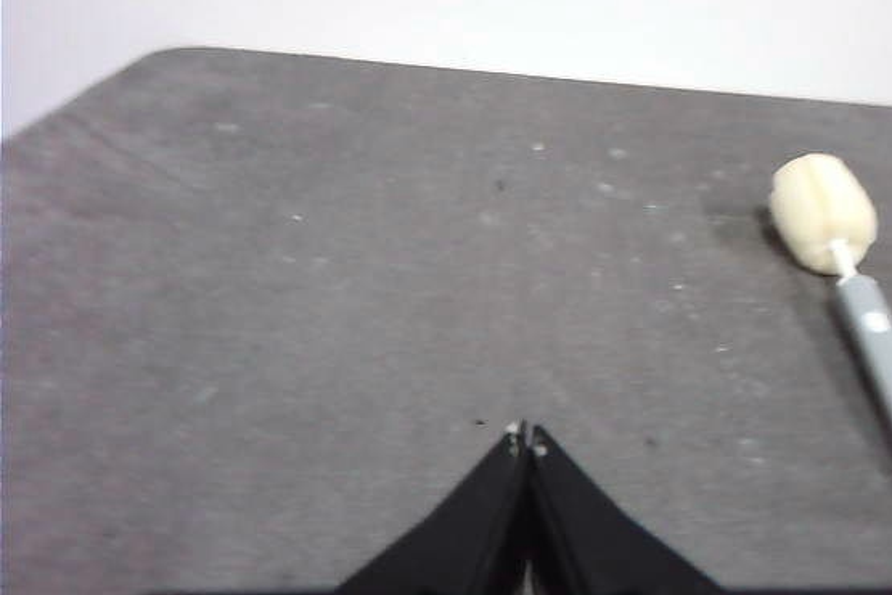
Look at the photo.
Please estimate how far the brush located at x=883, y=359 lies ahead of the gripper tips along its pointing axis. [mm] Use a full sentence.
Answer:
The remaining forward travel before the fingers are even with the brush located at x=883, y=359 is 199 millimeters.
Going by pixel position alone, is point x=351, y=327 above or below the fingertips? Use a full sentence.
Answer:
Point x=351, y=327 appears above the fingertips in the picture.
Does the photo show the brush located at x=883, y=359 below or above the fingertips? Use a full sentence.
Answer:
The brush located at x=883, y=359 appears above the fingertips in the photo.
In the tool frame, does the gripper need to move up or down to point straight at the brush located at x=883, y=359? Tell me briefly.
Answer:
You'd move down.
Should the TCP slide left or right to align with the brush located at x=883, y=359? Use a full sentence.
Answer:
Relative to the end effector, the brush located at x=883, y=359 falls on the right.
